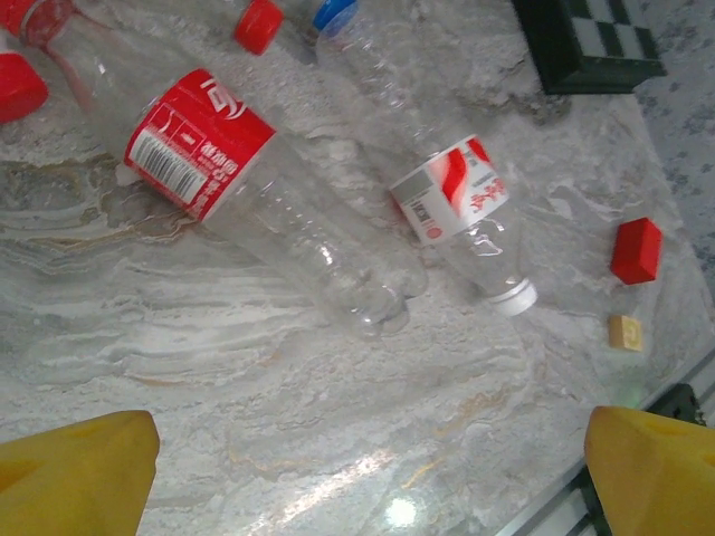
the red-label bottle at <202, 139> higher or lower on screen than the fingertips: higher
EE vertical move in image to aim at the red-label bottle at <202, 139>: up
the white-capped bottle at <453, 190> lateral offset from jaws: right 5.2 centimetres
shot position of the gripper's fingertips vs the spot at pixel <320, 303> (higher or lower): lower
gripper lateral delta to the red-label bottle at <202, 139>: left 7.4 centimetres
